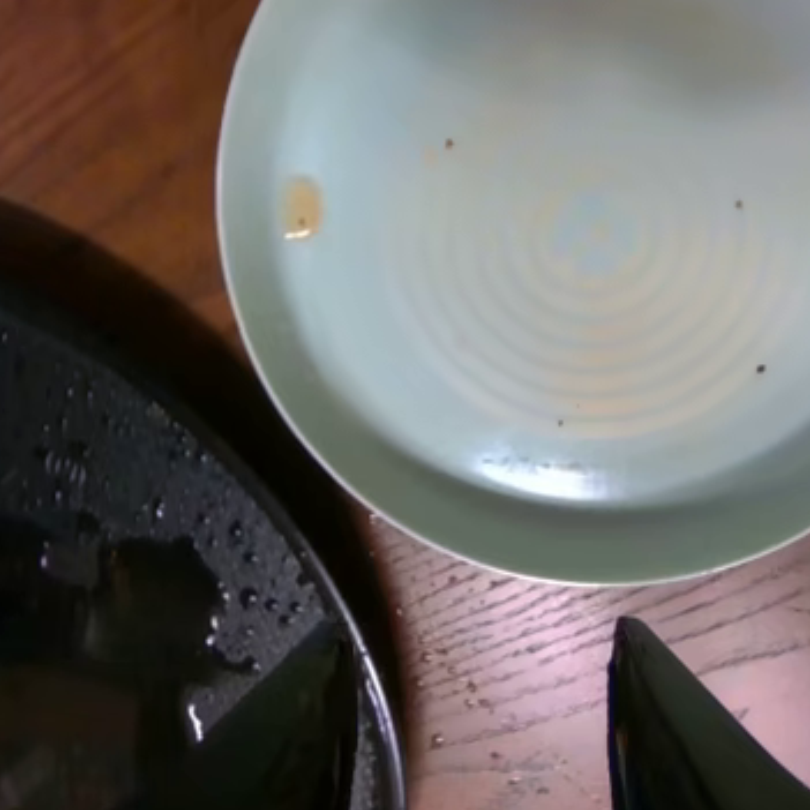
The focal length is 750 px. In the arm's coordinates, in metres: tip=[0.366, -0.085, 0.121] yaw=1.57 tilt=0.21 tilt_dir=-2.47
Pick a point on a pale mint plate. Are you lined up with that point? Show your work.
Pale mint plate: at (621, 225)
Going straight down, the gripper lands at: (534, 416)
Error right in the picture ≈ 0.022 m
Error up in the picture ≈ 0.054 m
Picture right, in the arm's axes = (cos(yaw), sin(yaw)) = (cos(1.57), sin(1.57)) = (0.001, 1.000)
Picture up, in the arm's axes = (-sin(yaw), cos(yaw)) = (-1.000, 0.001)
Move = error right * picture right + error up * picture up = 0.022 * (0.001, 1.000) + 0.054 * (-1.000, 0.001) = (-0.054, 0.022) m
Goal = tip + move = (0.366, -0.085) + (-0.054, 0.022) = (0.312, -0.063) m
Distance to move = sqrt((-0.054)^2 + 0.022^2) = 0.058 m
Lined up (within 0.02 m)? 0.058 >= 0.02, so no
